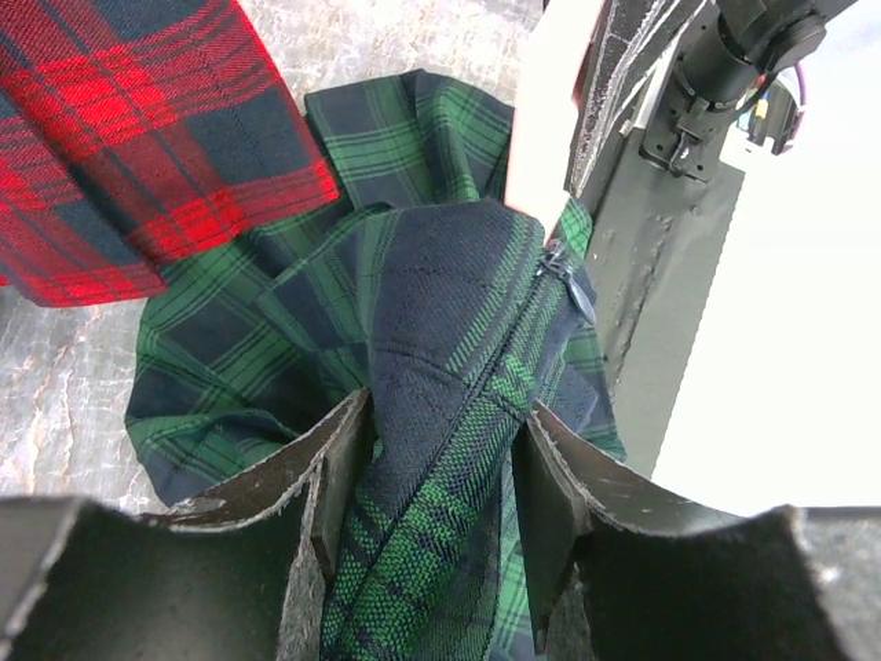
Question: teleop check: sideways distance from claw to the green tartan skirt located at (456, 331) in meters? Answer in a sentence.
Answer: The TCP must translate sideways to align with the green tartan skirt located at (456, 331), by 0.004 metres right.

